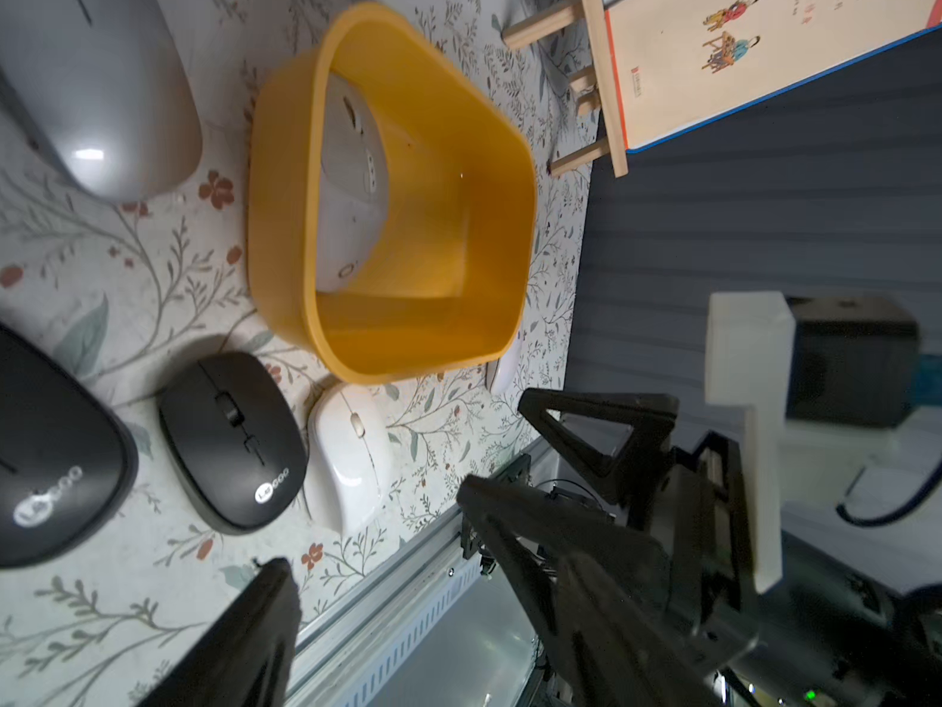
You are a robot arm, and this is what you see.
Operator: Name the object, the glossy white mouse located at (350, 457) or the black mouse located at (228, 419), that is closer to the gripper's fingertips.
Robot: the black mouse
Operator: if the pale grey mouse located at (80, 54) stays where it is, does the gripper have to go left to line up with it? Write 1 for yes and 0 for no.
Robot: 1
Operator: which way sideways does the flower sticker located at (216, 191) need to go in the picture to line up with the gripper?
Robot: right
